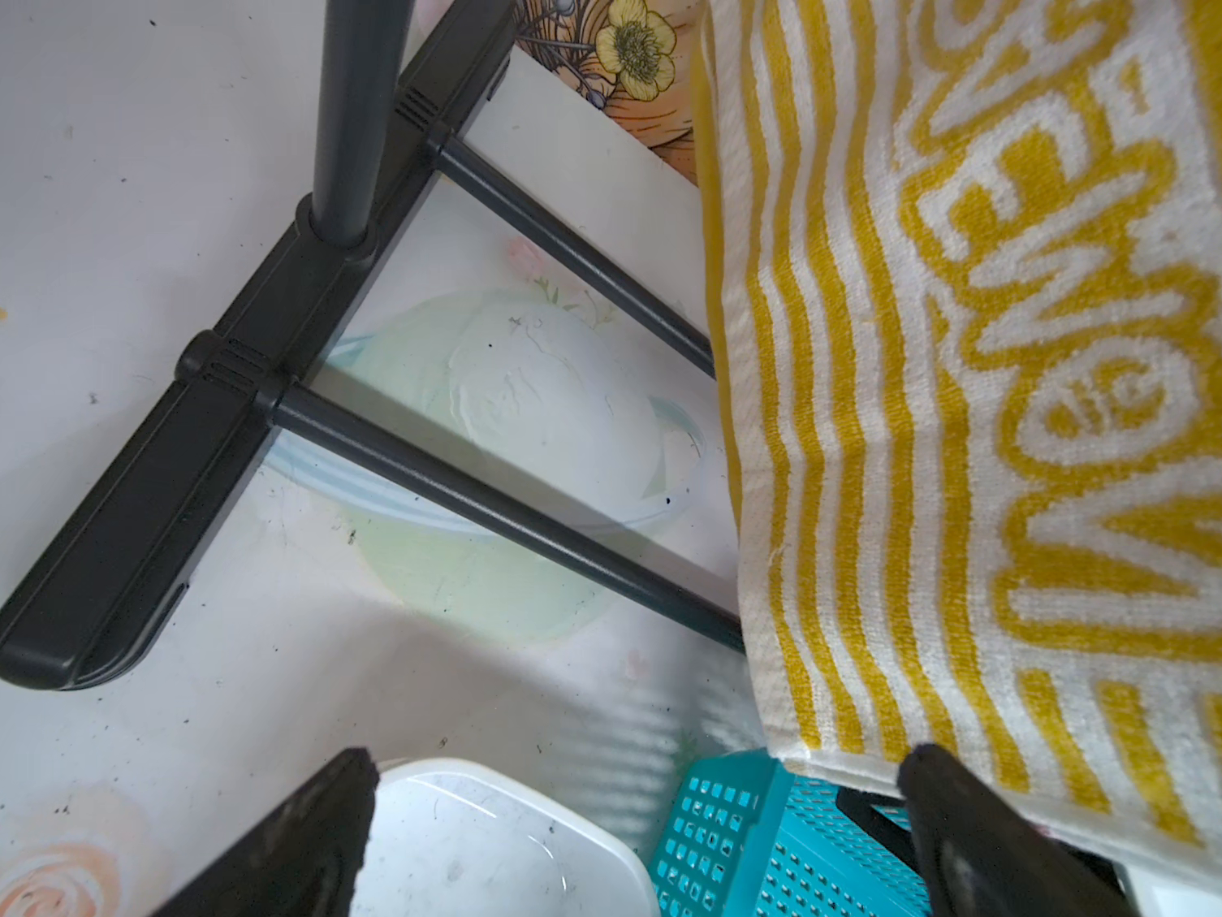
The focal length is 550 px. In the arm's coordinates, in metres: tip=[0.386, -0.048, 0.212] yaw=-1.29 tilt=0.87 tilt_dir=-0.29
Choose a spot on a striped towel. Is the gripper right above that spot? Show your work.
Striped towel: at (1078, 231)
Spot straight below the gripper: (418, 669)
Offset right in the picture ≈ 0.103 m
Offset up in the picture ≈ 0.114 m
Picture right, in the arm's axes = (cos(yaw), sin(yaw)) = (cos(-1.29), sin(-1.29)) = (0.277, -0.961)
Picture up, in the arm's axes = (-sin(yaw), cos(yaw)) = (0.961, 0.277)
Move = offset right × picture right + offset up × picture up = 0.103 × (0.277, -0.961) + 0.114 × (0.961, 0.277) = (0.138, -0.067) m
New position = tip + move = (0.386, -0.048) + (0.138, -0.067) = (0.524, -0.115) m
Length of the move = √(0.138² + (-0.067)²) = 0.153 m
Lined up (within 0.02 m)? 0.153 ≥ 0.02, so no
